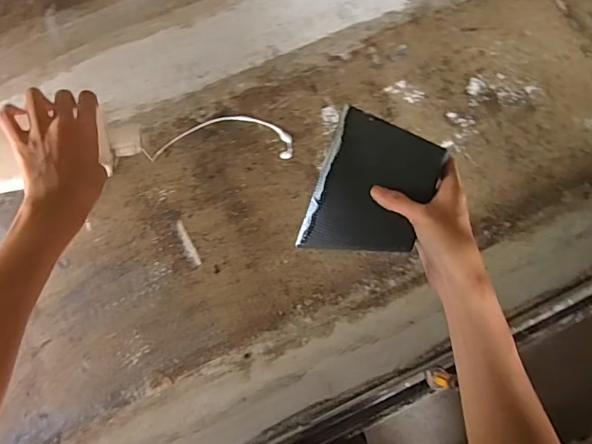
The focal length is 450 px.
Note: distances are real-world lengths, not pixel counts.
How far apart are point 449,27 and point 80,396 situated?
2.125ft

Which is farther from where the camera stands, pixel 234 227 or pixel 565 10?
pixel 565 10

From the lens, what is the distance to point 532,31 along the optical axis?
0.621 meters

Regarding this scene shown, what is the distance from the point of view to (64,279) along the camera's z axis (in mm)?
508

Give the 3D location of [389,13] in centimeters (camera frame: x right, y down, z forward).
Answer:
(12.3, -27.9, 62.0)

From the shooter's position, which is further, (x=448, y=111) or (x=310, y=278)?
(x=448, y=111)

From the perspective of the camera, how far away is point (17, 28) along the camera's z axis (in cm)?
57.2

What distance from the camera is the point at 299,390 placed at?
0.503 meters

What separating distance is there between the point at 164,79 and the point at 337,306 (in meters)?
0.361

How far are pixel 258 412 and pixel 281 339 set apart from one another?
82 millimetres

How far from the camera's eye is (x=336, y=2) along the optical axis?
0.614 meters

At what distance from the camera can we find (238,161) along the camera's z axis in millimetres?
555

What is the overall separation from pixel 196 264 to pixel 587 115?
0.524 meters

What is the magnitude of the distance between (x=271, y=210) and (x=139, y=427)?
0.285 m

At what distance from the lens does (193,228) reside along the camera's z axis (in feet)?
1.751

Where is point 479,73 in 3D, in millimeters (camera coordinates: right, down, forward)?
(235, -192, 608)

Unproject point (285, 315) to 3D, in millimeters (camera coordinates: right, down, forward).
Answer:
(-13, 107, 520)

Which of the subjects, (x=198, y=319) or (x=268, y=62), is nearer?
(x=198, y=319)

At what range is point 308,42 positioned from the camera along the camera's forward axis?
1.971 feet

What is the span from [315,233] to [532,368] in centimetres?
129.4

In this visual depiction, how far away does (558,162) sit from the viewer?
0.581 metres
